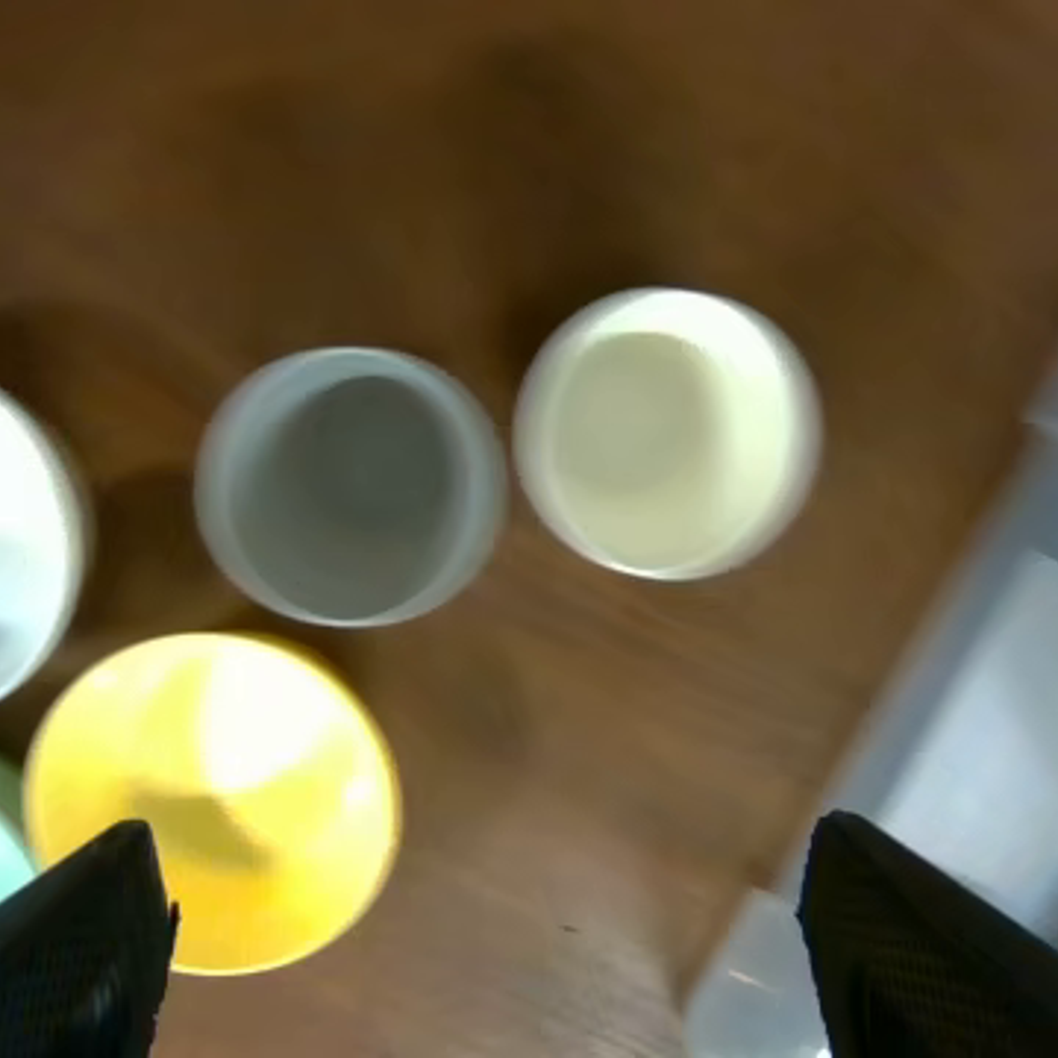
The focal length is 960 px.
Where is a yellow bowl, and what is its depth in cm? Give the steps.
Position in the image: (210, 736)
Edge pixels: (77, 680), (364, 910)
Size in the image = sqrt((364 - 77)^2 + (910 - 680)^2) = 368 px
True size ≈ 12.3 cm
Distance = focal length * true size / size in the image = 960 * 12.3 / 368 = 32.1 cm
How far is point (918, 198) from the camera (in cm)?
33.7
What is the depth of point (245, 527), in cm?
27.2
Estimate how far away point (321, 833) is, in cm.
35.9
